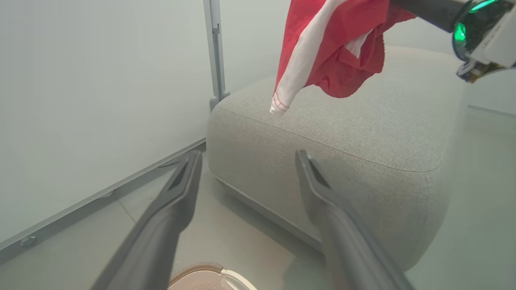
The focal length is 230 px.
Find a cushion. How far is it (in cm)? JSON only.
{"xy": [367, 126], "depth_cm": 42.9}
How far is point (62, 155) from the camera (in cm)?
58.5
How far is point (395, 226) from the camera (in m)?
0.36
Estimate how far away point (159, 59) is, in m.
0.71
